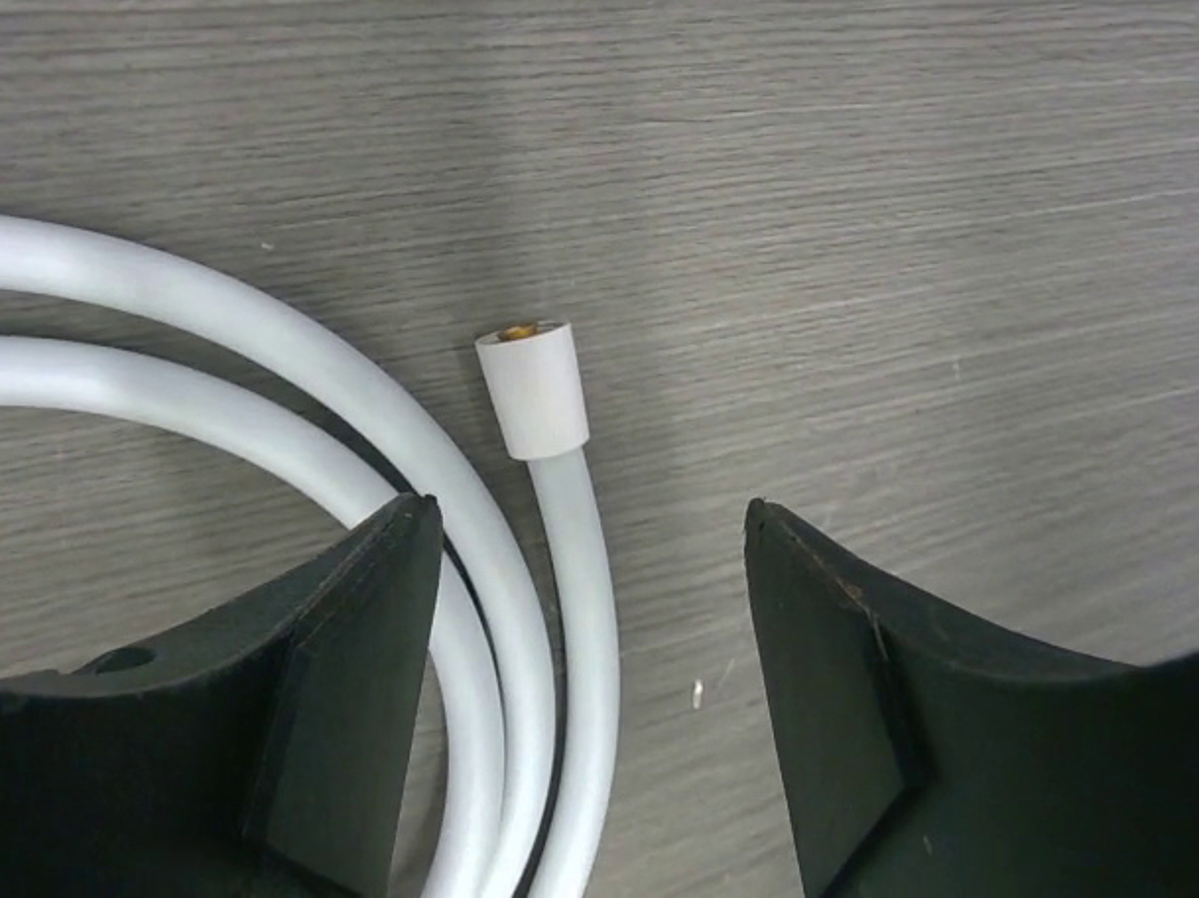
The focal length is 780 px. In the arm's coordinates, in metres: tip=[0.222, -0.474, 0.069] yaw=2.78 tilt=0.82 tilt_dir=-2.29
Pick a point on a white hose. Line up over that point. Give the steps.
White hose: pixel (24, 256)
Going straight down, the gripper lands at: (537, 487)
Gap right in the picture: about -0.100 m
Gap up in the picture: about 0.051 m
Picture right, in the arm's axes = (cos(yaw), sin(yaw)) = (cos(2.78), sin(2.78)) = (-0.935, 0.354)
Picture up, in the arm's axes = (-sin(yaw), cos(yaw)) = (-0.354, -0.935)
Move = gap right * picture right + gap up * picture up = -0.100 * (-0.935, 0.354) + 0.051 * (-0.354, -0.935) = (0.075, -0.083) m
New position = tip + move = (0.222, -0.474) + (0.075, -0.083) = (0.297, -0.557) m
Distance to move = sqrt(0.075^2 + (-0.083)^2) = 0.112 m
Lined up before the move (within 0.02 m)? 0.112 >= 0.02, so no
